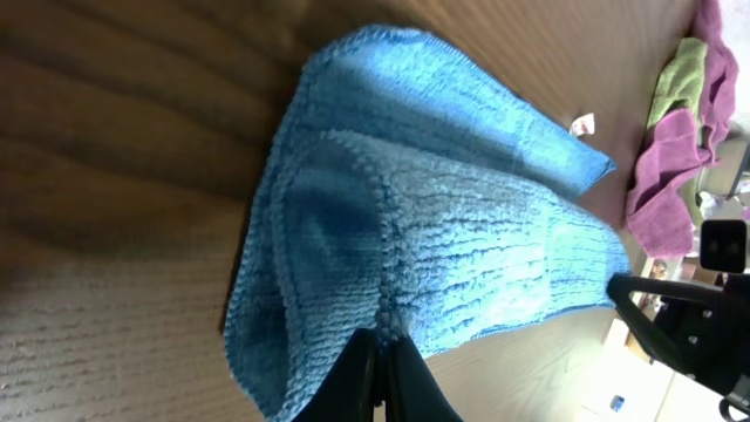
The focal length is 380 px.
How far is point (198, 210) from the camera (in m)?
0.099
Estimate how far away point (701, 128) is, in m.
0.524
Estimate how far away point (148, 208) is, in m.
0.089
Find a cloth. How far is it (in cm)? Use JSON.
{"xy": [407, 242], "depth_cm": 9.9}
